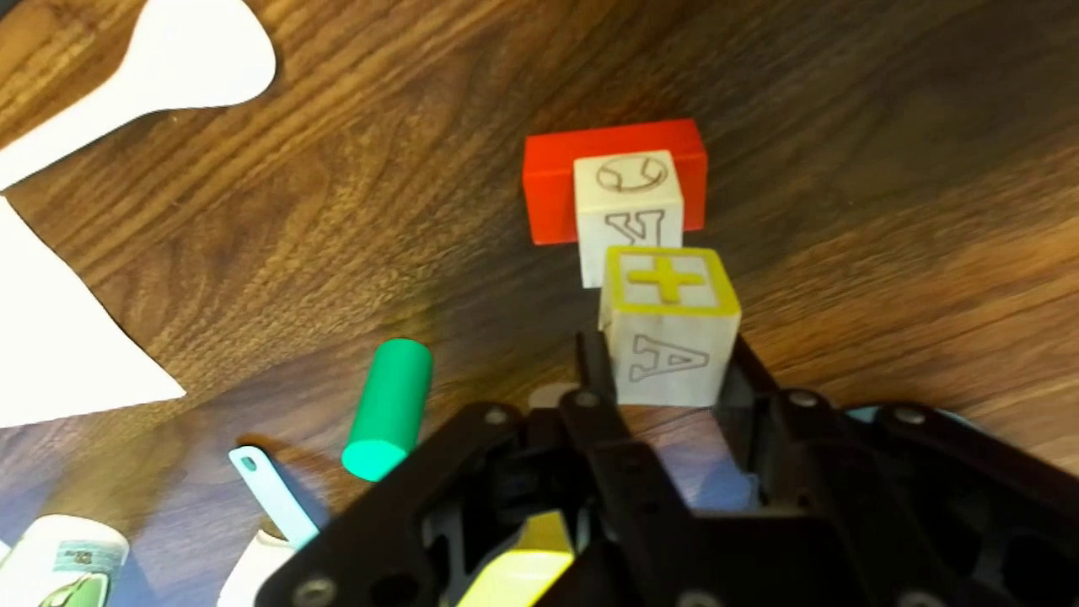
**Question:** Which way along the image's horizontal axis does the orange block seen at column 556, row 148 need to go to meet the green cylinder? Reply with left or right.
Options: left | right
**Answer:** left

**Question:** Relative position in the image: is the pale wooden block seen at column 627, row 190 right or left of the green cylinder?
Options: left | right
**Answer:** right

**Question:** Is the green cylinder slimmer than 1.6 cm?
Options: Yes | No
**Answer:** No

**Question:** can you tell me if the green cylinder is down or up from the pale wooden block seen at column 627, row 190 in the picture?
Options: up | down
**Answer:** down

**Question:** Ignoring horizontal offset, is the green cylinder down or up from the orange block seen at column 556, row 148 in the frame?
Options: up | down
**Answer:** down

